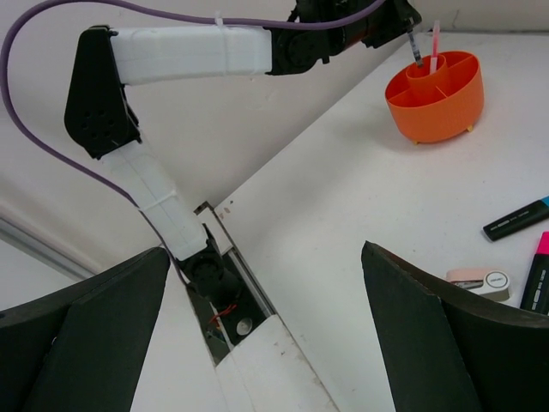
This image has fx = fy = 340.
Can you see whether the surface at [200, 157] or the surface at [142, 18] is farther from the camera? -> the surface at [200, 157]
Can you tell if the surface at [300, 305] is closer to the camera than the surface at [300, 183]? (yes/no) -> yes
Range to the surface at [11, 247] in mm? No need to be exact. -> 689mm
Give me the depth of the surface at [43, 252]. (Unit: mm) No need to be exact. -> 720mm
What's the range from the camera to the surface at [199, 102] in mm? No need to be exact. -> 758mm
